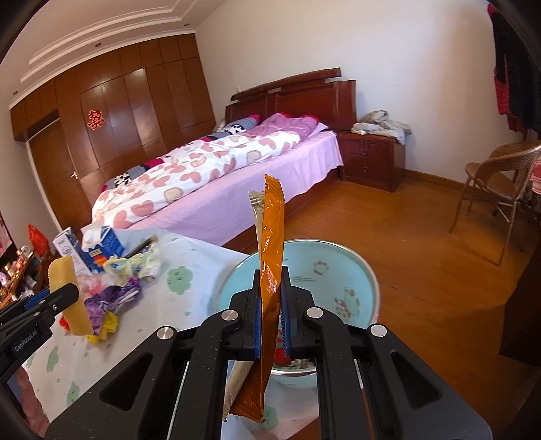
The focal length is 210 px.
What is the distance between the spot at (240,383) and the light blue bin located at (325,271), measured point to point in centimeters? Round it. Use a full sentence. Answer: The direct distance between the spot at (240,383) and the light blue bin located at (325,271) works out to 29 centimetres.
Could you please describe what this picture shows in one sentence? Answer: A bedroom with a wooden bed covered in pink and patterned bedding, a tall wooden wardrobe, a chair on a brown floor, and, in front, a table with assorted items and a round light blue container, with dark robotic parts at the bottom of the view.
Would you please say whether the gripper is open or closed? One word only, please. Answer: Closed
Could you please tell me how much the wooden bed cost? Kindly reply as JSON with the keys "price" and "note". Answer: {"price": null, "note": "The photo doesn't show what the bed cost, so I can't tell."}
